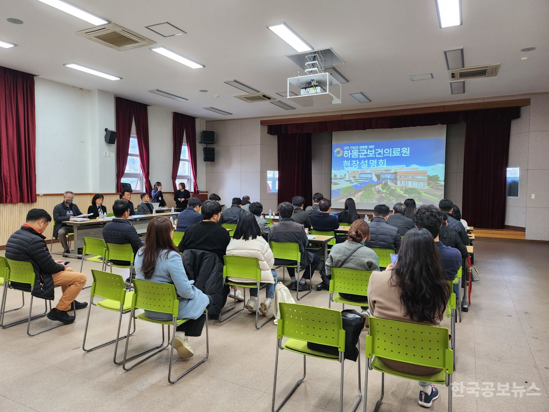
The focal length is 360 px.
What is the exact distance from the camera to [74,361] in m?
3.01

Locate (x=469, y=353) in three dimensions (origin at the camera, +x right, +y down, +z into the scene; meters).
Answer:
(1.75, 1.33, 3.20)

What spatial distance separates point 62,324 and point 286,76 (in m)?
6.08

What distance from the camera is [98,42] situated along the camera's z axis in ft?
19.1

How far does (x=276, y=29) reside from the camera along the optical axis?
17.3ft

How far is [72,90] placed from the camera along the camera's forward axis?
857 cm

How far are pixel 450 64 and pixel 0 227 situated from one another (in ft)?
31.2

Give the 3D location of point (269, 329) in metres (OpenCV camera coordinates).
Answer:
(-0.06, 1.30, 3.77)

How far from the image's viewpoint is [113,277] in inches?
117

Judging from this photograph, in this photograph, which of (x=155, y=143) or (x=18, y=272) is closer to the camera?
(x=18, y=272)

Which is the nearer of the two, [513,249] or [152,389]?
[152,389]

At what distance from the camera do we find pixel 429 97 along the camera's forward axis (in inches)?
365

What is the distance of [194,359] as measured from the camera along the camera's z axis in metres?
3.06

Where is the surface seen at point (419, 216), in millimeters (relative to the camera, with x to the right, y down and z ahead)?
(1124, 84, 2766)

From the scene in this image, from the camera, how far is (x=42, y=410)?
2.35 m

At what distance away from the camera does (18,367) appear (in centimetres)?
290

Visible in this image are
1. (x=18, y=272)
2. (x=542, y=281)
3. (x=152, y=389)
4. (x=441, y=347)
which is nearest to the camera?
(x=441, y=347)

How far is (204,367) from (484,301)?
3703 millimetres

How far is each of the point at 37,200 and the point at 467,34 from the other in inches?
351

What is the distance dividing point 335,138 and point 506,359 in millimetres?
9381

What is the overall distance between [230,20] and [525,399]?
5.28m

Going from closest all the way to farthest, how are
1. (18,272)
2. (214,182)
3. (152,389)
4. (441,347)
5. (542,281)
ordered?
(441,347)
(152,389)
(18,272)
(542,281)
(214,182)

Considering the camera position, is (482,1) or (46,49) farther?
(46,49)
